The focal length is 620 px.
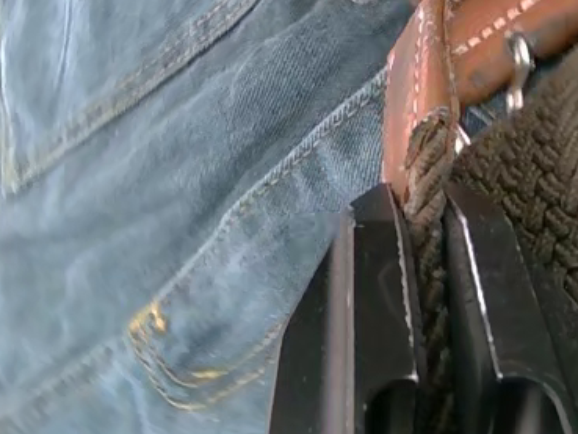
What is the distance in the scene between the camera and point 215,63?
0.190 metres

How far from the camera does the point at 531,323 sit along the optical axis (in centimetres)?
6.3

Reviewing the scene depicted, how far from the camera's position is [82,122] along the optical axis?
234 mm

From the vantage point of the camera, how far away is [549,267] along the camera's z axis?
0.083 m

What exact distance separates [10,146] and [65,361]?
0.094 metres

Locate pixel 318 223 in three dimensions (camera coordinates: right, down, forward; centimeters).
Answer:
(0.8, 0.1, 15.5)

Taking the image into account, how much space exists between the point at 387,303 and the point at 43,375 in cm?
20.2

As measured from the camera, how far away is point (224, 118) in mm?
185

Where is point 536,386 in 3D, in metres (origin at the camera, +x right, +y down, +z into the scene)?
(0.024, 0.016, 0.058)

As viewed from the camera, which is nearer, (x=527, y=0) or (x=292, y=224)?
(x=527, y=0)

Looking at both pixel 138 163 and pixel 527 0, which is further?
pixel 138 163

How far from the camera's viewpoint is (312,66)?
16.3 centimetres

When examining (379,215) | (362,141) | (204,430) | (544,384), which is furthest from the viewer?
(204,430)

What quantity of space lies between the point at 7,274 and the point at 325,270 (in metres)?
0.216

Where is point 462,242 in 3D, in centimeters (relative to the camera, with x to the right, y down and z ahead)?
(2.1, 0.3, 7.3)

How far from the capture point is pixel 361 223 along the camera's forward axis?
0.078 meters

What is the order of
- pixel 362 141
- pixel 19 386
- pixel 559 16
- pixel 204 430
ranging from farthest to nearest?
pixel 19 386, pixel 204 430, pixel 362 141, pixel 559 16

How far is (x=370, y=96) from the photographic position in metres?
0.148

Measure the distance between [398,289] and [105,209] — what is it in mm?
170

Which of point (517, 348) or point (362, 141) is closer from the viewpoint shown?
point (517, 348)

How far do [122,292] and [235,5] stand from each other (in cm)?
9.8

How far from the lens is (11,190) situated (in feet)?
0.859

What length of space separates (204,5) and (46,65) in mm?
90
